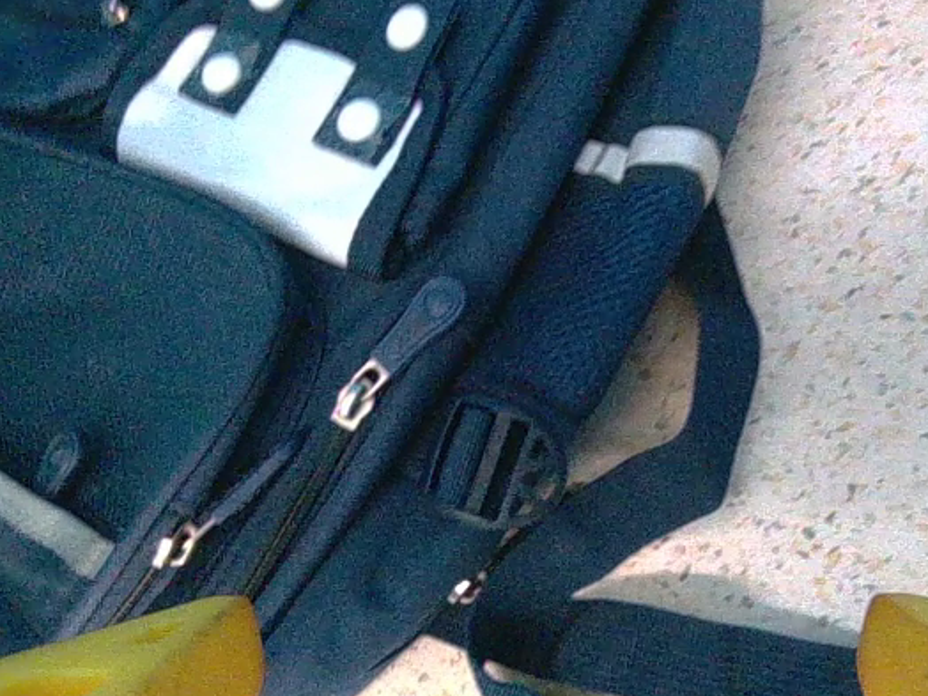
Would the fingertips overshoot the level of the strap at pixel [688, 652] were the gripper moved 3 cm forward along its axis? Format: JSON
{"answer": false}
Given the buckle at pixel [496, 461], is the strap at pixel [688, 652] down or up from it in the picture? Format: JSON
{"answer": "down"}
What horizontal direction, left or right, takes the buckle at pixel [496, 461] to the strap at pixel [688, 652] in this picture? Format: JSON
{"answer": "right"}
